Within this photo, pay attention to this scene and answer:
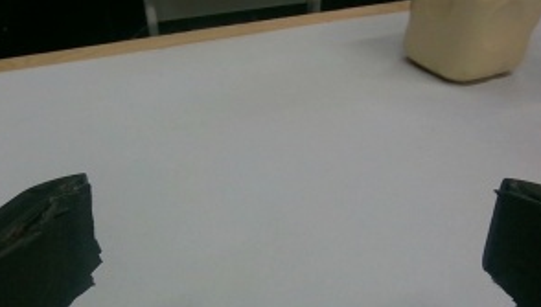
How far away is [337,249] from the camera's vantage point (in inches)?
7.86

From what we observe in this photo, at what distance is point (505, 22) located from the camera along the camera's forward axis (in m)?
0.322

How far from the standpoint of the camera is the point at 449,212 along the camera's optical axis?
0.223 m

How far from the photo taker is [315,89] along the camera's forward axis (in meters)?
0.345

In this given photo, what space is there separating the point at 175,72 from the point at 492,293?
0.300 m

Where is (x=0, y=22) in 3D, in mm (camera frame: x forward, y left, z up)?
(1498, 1036, 503)

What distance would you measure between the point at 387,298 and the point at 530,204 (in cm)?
11.2

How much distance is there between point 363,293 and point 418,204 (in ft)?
0.237

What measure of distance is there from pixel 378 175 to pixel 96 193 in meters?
0.171

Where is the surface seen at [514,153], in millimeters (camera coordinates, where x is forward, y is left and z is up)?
(270, -161, 0)

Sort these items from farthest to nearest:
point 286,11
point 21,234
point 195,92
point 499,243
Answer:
point 286,11, point 195,92, point 499,243, point 21,234

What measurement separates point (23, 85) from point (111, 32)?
4.391ft

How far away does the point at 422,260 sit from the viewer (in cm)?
19.5

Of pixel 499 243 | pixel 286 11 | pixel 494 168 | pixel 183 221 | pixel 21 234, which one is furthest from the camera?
pixel 286 11

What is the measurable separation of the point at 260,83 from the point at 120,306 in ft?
0.752

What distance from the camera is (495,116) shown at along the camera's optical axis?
30.9cm

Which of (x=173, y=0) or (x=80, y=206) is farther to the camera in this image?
(x=173, y=0)

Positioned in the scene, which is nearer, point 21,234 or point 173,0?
point 21,234

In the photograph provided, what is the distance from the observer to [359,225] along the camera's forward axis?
21.4cm

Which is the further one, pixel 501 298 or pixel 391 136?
pixel 391 136

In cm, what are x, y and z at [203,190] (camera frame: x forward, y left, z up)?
(23.5, 4.0, -2.2)

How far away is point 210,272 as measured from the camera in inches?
7.32

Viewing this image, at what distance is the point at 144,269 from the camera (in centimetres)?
18.6
